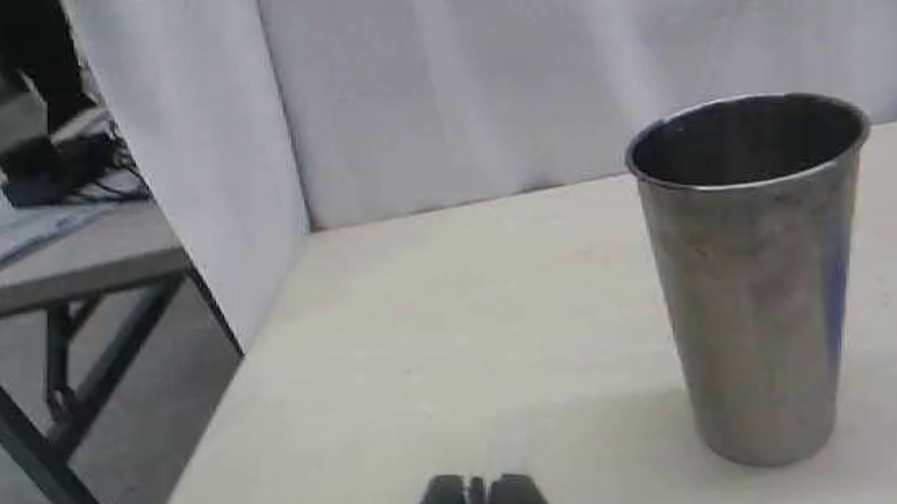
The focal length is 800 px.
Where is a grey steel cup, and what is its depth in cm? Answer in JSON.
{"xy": [775, 331], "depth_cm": 31.6}
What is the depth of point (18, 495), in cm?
166.6
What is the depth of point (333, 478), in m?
0.415
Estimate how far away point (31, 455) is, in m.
1.163
